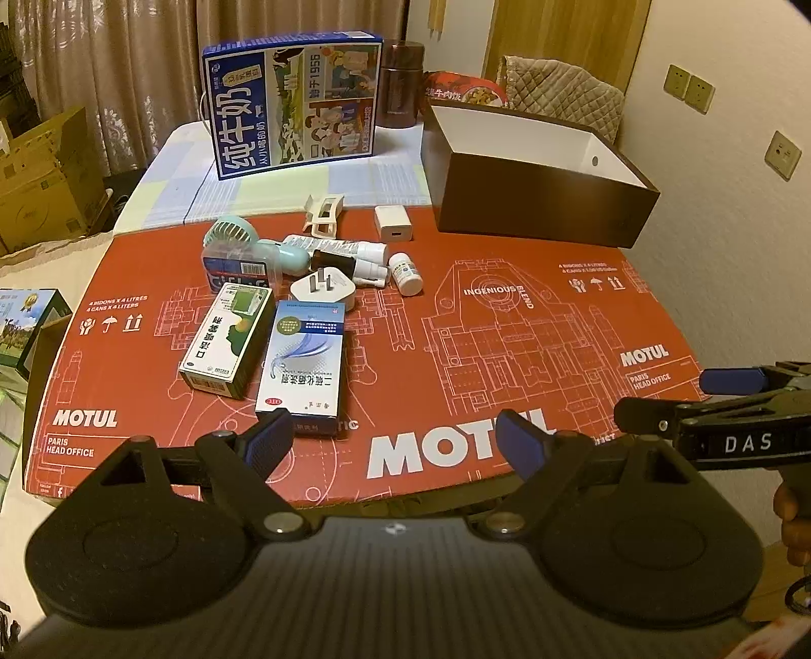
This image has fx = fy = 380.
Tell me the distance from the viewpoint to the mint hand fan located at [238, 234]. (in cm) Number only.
39.0
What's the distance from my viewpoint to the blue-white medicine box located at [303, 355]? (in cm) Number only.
30.7
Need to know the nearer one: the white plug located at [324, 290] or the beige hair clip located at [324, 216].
white plug
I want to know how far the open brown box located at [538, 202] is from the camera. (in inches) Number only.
18.5
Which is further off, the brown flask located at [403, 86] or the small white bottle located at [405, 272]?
brown flask
